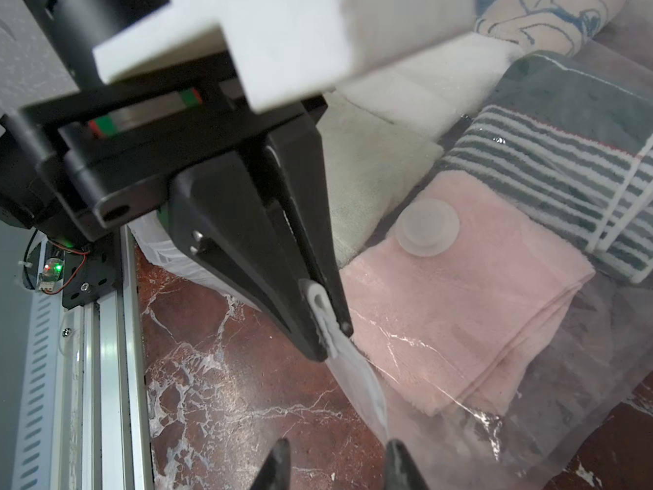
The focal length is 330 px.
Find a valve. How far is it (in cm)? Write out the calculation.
Position in the image: (427, 228)
Endpoints: (407, 252), (447, 203)
Apparent size = √((447 - 407)² + (252 - 203)²) = 63 px
Real size ≈ 5.9 cm
Distance from the camera = focal length × real size / apparent size = 330 × 5.9 / 63 = 30.9 cm
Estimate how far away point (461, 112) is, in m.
0.370
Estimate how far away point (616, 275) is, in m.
0.272
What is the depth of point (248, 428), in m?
0.288
